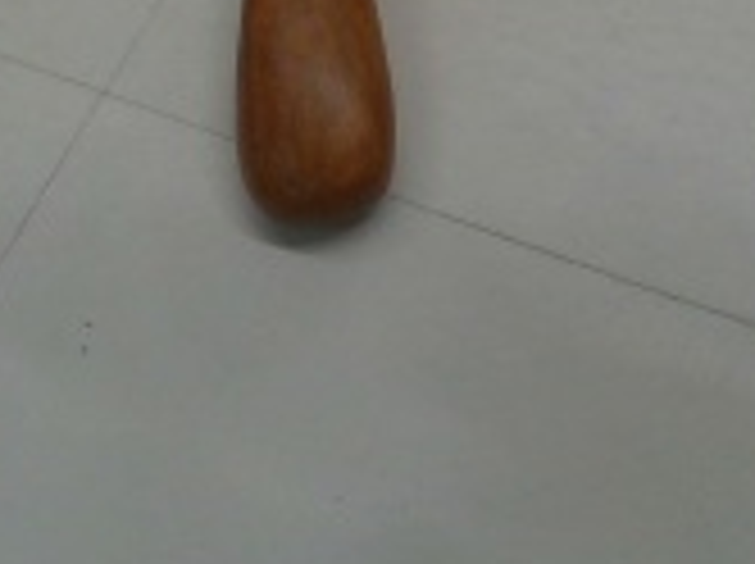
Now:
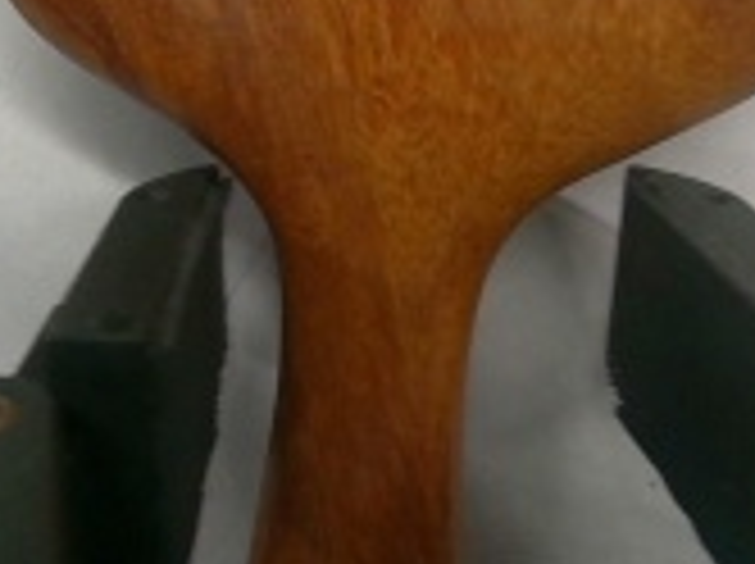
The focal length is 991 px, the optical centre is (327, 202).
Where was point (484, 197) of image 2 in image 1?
out of view
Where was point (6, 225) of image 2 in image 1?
out of view
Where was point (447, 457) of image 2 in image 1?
out of view
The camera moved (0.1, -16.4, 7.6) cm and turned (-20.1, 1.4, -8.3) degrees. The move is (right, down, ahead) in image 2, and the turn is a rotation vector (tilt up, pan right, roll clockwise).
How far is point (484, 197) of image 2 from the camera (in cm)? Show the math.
In image 1: out of view, so can't triangulate
Estimated depth ≈ 7.7 cm
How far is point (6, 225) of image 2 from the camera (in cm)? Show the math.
In image 1: out of view, so can't triangulate
Estimated depth ≈ 11.8 cm
